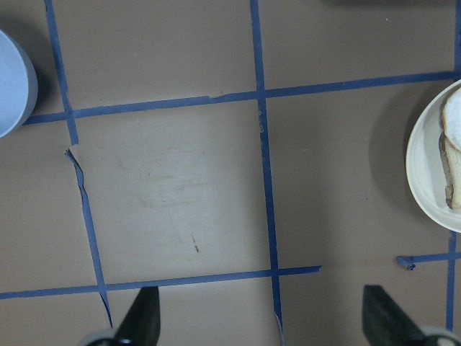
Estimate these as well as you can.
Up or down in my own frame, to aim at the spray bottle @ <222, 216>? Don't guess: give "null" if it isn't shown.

null

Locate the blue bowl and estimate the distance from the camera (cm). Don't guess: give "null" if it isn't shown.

<11, 87>, 41.1 cm

